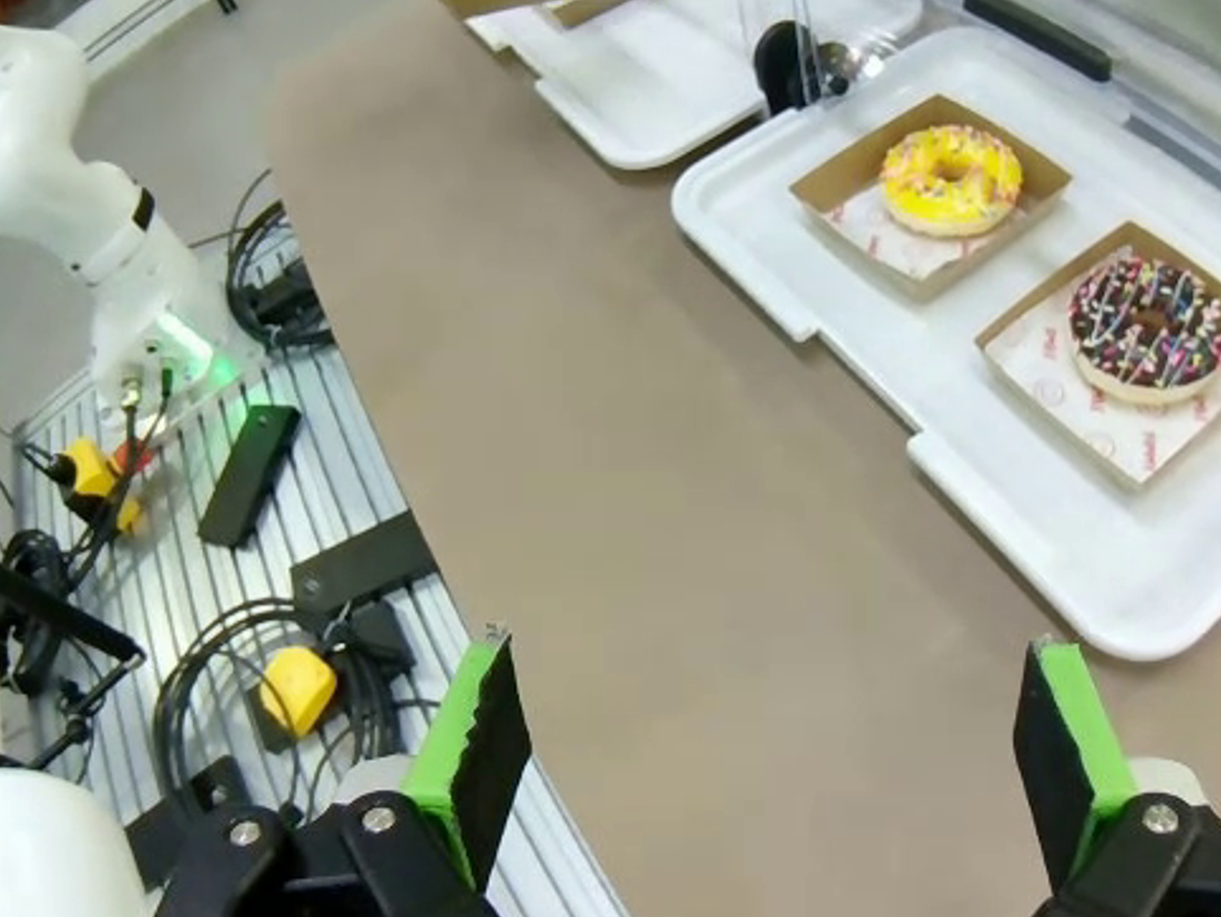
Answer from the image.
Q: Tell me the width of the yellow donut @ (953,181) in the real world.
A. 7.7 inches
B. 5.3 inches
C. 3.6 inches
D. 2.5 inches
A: C. 3.6 inches
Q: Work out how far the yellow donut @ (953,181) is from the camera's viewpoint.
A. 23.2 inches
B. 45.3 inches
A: A. 23.2 inches
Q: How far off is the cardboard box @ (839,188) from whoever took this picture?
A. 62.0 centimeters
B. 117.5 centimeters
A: A. 62.0 centimeters
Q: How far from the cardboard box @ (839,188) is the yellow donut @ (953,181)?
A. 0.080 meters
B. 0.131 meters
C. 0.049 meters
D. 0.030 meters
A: A. 0.080 meters
